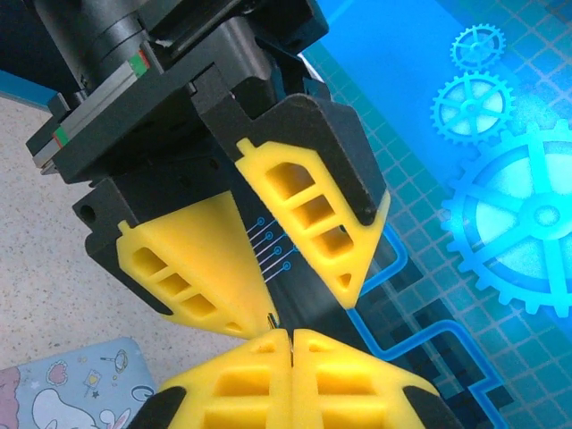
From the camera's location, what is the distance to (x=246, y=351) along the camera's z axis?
0.078 meters

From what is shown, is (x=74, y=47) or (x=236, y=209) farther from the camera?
(x=236, y=209)

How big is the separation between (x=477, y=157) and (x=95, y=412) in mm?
607

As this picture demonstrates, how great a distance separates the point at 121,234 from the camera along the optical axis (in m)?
0.108

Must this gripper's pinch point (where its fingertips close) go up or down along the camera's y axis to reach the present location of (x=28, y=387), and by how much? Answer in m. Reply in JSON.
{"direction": "down", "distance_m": 0.091}

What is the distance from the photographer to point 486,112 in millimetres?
570

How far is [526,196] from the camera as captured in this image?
0.533 m

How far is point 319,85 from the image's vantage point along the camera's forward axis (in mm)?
117

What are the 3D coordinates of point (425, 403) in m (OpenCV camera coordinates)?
(0.023, 0.031, 0.058)

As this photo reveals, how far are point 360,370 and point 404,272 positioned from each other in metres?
0.567

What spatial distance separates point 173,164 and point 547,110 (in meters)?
0.616

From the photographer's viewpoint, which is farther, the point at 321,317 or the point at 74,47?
the point at 321,317

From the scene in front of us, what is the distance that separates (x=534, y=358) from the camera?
50.9 centimetres

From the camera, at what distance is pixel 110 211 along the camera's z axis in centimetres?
10.6

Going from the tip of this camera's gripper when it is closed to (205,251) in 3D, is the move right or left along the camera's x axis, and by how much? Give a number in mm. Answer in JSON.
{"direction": "left", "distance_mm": 30}

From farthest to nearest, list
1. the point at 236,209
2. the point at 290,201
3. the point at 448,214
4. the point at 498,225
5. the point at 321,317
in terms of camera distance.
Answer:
the point at 321,317 → the point at 448,214 → the point at 498,225 → the point at 236,209 → the point at 290,201

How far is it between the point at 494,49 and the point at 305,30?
62.6cm

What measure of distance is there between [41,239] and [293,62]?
0.445 m

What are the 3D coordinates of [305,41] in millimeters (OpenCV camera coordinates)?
(5, -54, 106)

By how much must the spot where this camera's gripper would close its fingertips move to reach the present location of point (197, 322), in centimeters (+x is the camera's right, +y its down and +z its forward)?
(-3.4, 0.3, 3.2)

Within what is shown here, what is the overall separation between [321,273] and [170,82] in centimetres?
6.5

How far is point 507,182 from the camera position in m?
0.547

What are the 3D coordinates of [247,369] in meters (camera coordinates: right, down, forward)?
(-0.008, 0.031, 0.072)

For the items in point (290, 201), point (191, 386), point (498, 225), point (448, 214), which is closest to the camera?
point (191, 386)

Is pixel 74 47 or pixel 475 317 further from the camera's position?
pixel 475 317

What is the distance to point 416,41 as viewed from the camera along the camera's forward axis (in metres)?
0.634

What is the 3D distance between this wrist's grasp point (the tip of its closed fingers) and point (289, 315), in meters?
0.620
